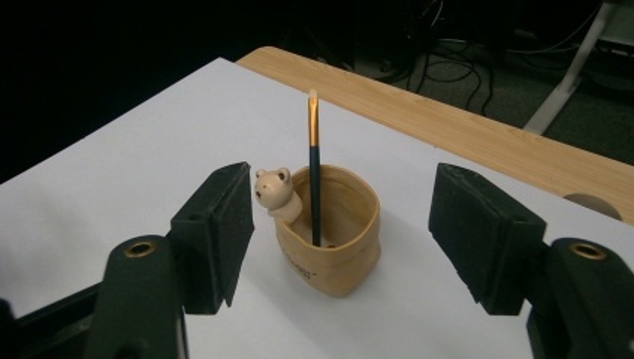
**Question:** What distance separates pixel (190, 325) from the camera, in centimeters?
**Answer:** Pixel (190, 325) sits about 26.1 cm away.

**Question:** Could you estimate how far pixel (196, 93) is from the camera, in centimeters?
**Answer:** The camera is 49.6 cm from pixel (196, 93).

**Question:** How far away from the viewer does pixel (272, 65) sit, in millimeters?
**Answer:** 561 mm.

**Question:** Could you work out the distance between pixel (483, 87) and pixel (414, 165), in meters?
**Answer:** approx 1.421 m

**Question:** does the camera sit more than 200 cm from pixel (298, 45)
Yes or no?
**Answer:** no

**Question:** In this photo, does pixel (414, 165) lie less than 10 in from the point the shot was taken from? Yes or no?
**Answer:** no

